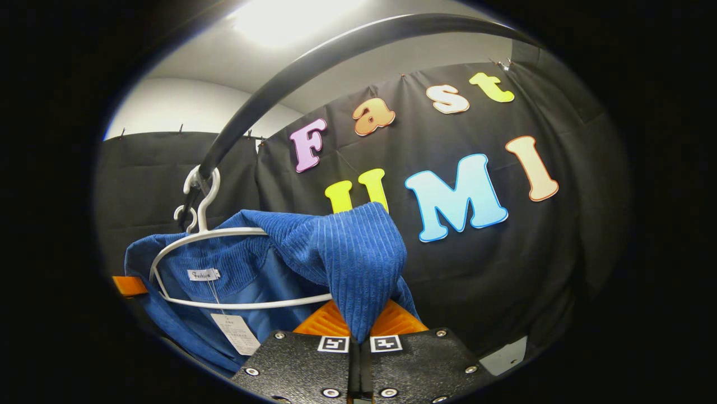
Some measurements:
Q1. Find the depth of pixel (387, 145). Give it in cm. Leave out the unit.
A1. 70.9

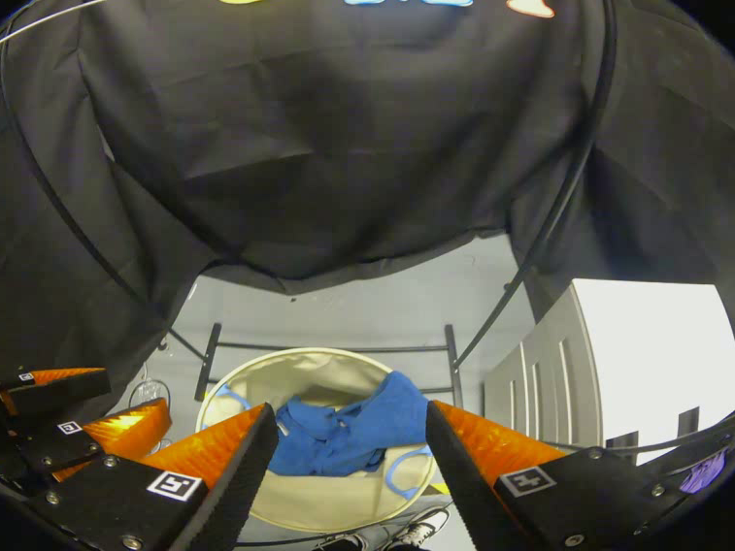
Q2. Find the depth of pixel (177, 180). Give it in cm. Leave out the unit.
A2. 69.4

